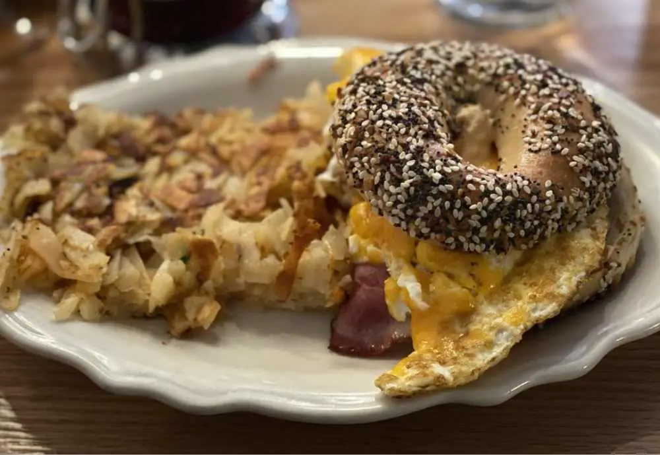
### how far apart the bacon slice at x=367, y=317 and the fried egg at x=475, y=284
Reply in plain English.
It comes to 4.8 cm.

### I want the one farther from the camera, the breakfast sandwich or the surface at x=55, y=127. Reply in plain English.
the surface at x=55, y=127

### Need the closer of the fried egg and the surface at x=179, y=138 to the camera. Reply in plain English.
The fried egg sits closer.

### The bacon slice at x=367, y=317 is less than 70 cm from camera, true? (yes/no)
Yes

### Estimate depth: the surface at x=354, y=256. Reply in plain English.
Somewhere near 42.8 cm.

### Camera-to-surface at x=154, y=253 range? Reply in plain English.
Somewhere near 44.7 cm.

